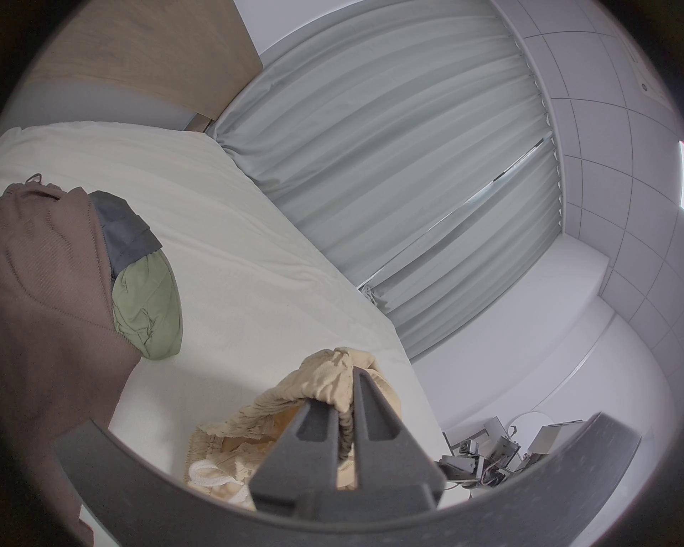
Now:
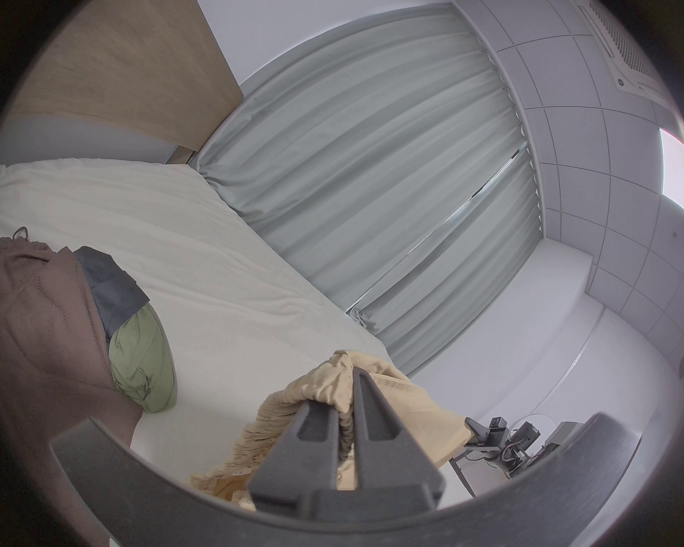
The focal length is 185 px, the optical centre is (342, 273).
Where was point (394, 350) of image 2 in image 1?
[403, 331]
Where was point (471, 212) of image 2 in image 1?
[491, 196]
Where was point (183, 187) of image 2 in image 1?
[200, 152]
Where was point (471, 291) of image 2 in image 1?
[485, 278]
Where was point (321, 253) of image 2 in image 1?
[337, 226]
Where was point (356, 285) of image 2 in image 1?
[370, 261]
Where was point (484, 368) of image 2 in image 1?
[491, 358]
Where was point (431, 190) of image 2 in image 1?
[453, 169]
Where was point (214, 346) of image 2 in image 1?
[225, 300]
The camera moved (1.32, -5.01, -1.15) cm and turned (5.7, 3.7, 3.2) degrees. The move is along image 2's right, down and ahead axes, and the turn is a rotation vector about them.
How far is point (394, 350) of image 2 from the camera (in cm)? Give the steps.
Match in image 1: (403, 331)
Lens distortion: small
Corrected for the turn = (403, 331) rotated by (-5.7, -3.7, -3.2) degrees = (396, 347)
Parallax in y = 347 - 350 = -3 px, too small to triangulate
Depth by eye ≈ 173.1 cm
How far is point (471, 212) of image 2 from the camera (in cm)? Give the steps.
Match in image 1: (491, 196)
Lens distortion: too large to triangulate
Depth by eye ≈ 131.4 cm
